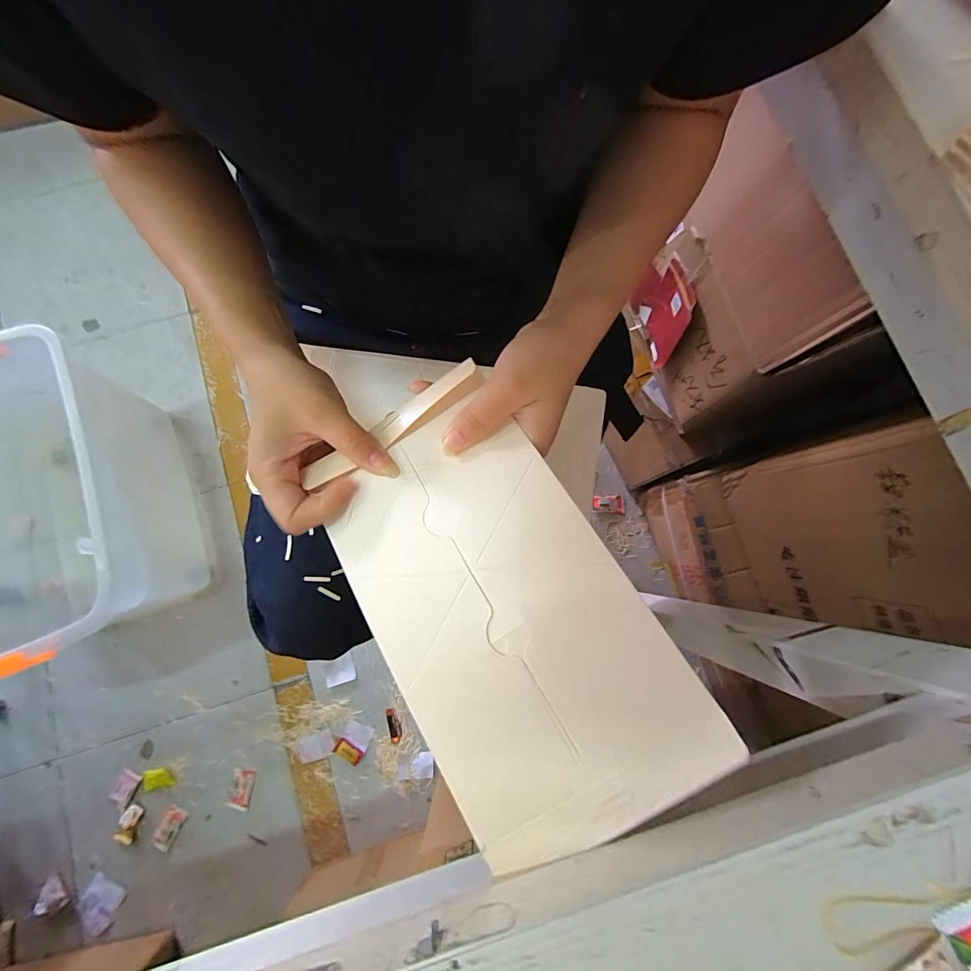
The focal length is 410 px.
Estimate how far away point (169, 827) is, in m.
0.812
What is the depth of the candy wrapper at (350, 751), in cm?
83.8
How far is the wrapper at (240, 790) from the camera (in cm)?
82.8
